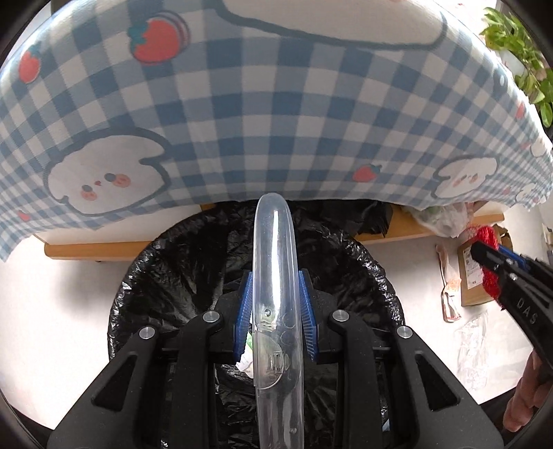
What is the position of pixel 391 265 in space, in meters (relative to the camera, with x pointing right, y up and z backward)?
(0.293, -0.097, -0.471)

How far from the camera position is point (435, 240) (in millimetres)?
519

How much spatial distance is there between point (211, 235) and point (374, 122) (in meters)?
0.17

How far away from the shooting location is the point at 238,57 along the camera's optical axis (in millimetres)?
66

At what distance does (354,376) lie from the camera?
45 mm

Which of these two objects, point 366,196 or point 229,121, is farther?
point 366,196

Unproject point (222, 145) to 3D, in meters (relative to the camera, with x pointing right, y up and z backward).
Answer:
(-0.030, 0.047, -0.114)

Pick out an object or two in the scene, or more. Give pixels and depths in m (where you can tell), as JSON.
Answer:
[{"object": "long clear plastic case", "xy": [274, 262]}, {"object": "black bag", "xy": [172, 269], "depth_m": 0.202}, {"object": "blue checked cloth", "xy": [259, 103], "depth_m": 0.091}]

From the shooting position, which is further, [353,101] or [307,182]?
[307,182]

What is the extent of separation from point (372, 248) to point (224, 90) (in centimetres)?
49.6

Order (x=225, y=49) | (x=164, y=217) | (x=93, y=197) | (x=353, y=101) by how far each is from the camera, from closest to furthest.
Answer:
(x=225, y=49)
(x=353, y=101)
(x=93, y=197)
(x=164, y=217)

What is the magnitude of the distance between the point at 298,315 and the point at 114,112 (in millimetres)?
136

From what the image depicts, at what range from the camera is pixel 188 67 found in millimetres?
66

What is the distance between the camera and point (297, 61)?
0.07 m

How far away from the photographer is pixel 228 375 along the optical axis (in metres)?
0.30

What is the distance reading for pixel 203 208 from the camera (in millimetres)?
199

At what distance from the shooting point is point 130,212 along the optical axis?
0.508ft

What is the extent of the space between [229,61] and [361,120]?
0.08 metres
